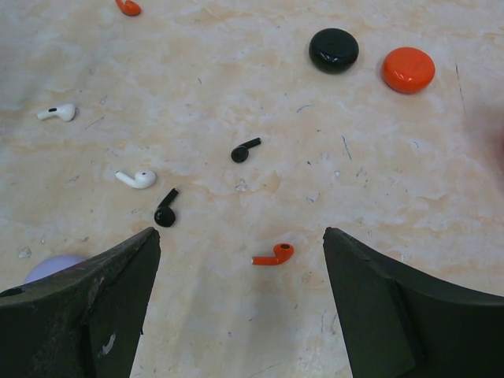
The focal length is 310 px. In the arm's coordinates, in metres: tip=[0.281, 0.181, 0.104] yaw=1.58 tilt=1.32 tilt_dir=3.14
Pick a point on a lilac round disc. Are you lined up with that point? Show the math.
Lilac round disc: at (55, 264)
Where the gripper would land if lowered straight down: (241, 270)
Gap right in the picture ≈ -0.128 m
Gap up in the picture ≈ -0.001 m
Picture right, in the arm's axes = (cos(yaw), sin(yaw)) = (cos(1.58), sin(1.58)) = (-0.009, 1.000)
Picture up, in the arm's axes = (-sin(yaw), cos(yaw)) = (-1.000, -0.009)
Move = gap right · picture right + gap up · picture up = -0.128 · (-0.009, 1.000) + (-0.001) · (-1.000, -0.009) = (0.002, -0.128) m
Goal = tip + move = (0.281, 0.181) + (0.002, -0.128) = (0.283, 0.053) m
Length of the move = √(0.002² + (-0.128)²) = 0.128 m
Lined up (within 0.02 m)? 0.128 ≥ 0.02, so no
